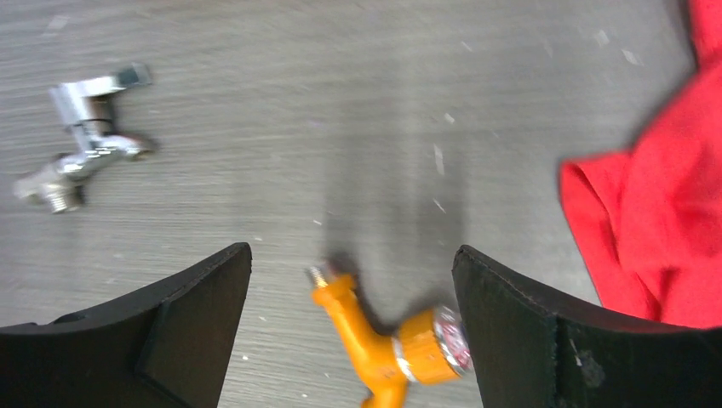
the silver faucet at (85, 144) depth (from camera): 10.2 inches.
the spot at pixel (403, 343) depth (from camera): 7.8 inches.
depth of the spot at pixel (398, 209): 8.9 inches.
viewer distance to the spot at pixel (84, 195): 11.3 inches.
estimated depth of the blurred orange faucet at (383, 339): 8.4 inches.
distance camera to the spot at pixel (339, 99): 9.1 inches.
